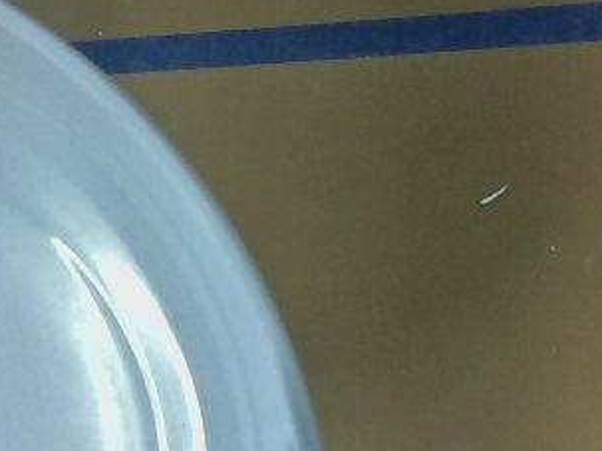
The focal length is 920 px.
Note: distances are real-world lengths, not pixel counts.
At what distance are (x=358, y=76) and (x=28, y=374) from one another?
121 mm

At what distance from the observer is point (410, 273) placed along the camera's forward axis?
10.38 inches

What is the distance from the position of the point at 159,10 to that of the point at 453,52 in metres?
0.081

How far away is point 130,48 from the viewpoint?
0.255 m

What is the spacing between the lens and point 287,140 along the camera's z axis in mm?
257

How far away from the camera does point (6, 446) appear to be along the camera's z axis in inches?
7.33

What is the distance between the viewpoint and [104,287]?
6.92 inches

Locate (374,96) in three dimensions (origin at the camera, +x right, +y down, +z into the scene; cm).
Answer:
(2.0, -3.5, 25.2)

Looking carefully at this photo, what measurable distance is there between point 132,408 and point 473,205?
0.118 meters

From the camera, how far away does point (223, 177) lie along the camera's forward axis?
26.2cm

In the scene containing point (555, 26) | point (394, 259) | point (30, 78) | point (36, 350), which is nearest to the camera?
point (30, 78)

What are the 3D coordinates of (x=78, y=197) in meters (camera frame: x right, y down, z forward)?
(-0.041, -0.005, 0.169)

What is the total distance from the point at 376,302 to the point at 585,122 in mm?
75

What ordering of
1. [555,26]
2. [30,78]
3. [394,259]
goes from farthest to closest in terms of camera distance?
[394,259]
[555,26]
[30,78]

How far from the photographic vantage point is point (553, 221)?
0.256 metres

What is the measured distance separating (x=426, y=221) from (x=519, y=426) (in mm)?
67

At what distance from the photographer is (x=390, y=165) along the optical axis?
256mm

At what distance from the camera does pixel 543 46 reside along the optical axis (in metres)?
0.245

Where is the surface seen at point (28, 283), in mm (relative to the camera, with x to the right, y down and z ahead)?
(-53, 11, 177)

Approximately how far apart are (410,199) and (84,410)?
0.114 meters

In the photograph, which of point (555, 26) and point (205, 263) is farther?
point (555, 26)

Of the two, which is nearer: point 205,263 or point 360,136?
point 205,263

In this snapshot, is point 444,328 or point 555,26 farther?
point 444,328
